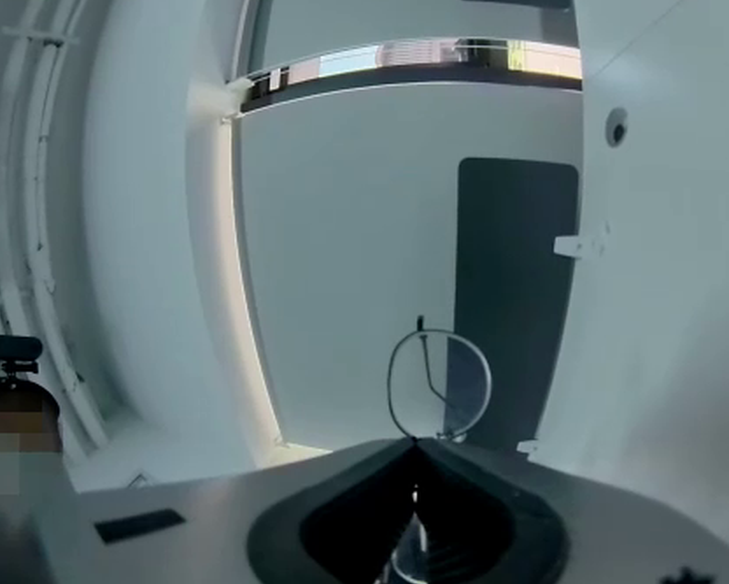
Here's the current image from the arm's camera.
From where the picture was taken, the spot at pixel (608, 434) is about 10.0 inches away.
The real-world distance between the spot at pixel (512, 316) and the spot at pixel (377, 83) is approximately 26.4 inches.
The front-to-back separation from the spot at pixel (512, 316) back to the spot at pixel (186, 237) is 10.2 inches.
